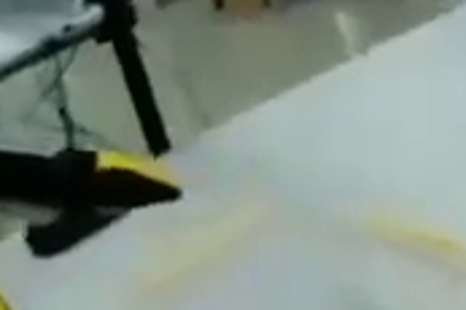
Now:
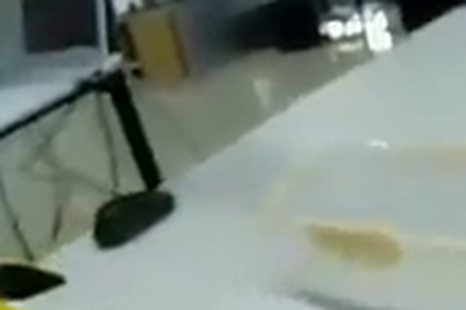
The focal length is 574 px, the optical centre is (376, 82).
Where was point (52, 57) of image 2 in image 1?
[48, 2]
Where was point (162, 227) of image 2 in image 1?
[102, 236]
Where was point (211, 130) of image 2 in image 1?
[283, 69]
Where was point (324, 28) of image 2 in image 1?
out of view
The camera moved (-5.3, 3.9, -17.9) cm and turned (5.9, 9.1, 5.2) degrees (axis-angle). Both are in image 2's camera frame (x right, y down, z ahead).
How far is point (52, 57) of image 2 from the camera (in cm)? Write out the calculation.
Same point in image 1: (48, 2)
Lens distortion: too large to triangulate
Estimated depth ≈ 75.5 cm
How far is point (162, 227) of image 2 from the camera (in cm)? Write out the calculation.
Same point in image 1: (102, 236)
Lens distortion: too large to triangulate
Estimated depth ≈ 53.7 cm
